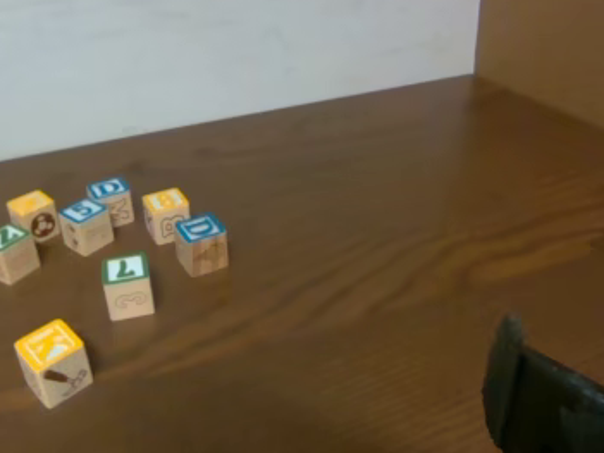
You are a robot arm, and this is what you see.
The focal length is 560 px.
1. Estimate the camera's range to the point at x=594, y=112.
62.2 centimetres
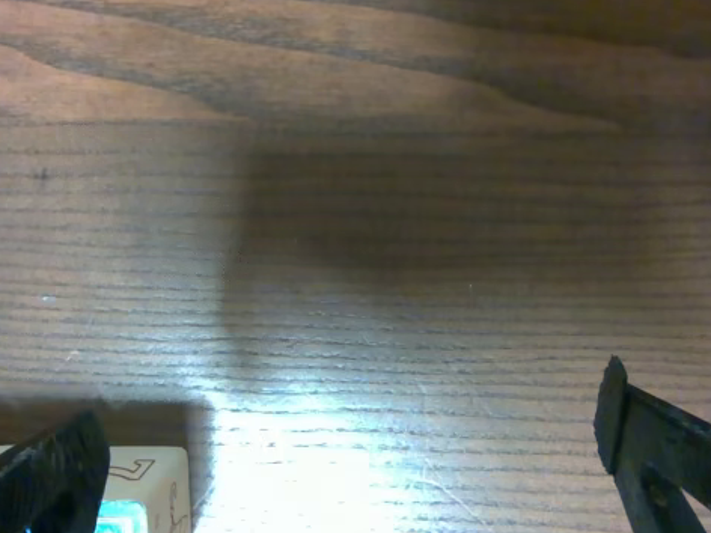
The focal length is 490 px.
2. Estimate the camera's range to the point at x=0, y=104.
13.7 centimetres
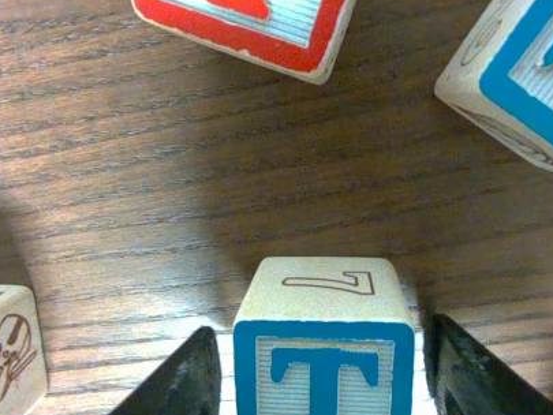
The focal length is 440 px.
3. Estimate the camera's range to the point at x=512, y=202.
9.2 centimetres
